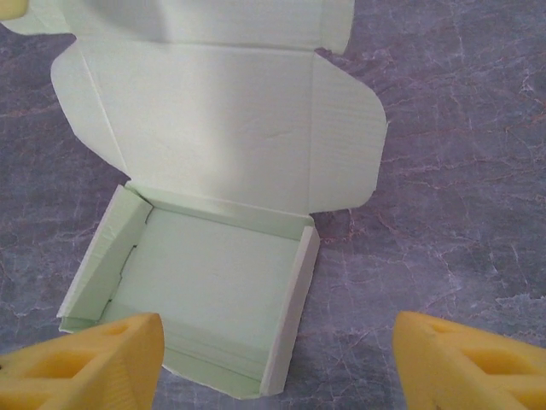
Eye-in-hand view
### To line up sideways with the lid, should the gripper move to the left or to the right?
Left

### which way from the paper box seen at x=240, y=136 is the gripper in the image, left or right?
Right

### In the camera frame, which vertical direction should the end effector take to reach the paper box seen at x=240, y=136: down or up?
Up

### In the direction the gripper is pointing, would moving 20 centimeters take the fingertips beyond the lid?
Yes

